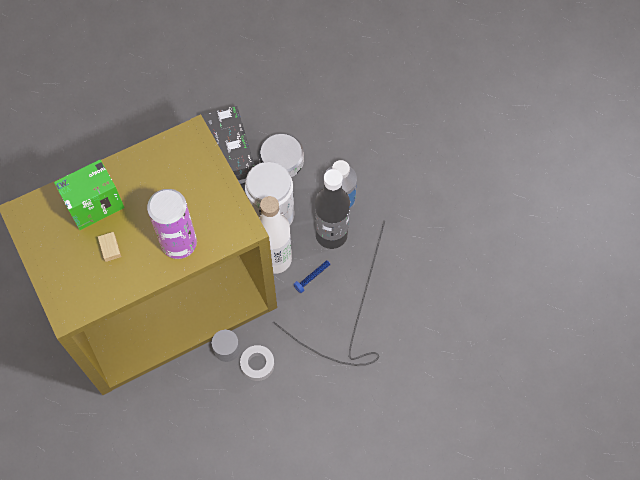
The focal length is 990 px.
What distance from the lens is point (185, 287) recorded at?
176.2 cm

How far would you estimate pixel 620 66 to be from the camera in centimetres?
196.8

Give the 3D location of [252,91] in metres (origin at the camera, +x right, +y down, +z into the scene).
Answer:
(-0.133, -0.293, 1.944)

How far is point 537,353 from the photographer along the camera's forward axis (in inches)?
68.25

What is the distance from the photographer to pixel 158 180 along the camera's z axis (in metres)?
1.506

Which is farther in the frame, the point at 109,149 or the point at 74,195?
the point at 109,149

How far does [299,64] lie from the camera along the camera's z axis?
1969mm

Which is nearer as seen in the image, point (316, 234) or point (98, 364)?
point (98, 364)

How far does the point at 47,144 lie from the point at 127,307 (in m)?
0.594

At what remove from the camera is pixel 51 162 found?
1881mm

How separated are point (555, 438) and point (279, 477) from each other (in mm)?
473

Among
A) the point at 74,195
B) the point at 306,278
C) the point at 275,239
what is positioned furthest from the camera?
the point at 306,278

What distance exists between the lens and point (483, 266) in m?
1.798

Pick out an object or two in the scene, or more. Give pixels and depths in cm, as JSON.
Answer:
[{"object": "jar", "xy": [270, 185], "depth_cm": 170.6}, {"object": "bottle", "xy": [276, 233], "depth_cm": 164.9}]

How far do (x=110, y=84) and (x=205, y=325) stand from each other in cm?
54.9

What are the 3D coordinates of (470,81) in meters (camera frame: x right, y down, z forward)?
(0.298, -0.314, 1.954)

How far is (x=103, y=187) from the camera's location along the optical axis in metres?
1.419

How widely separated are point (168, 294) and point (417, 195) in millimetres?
498
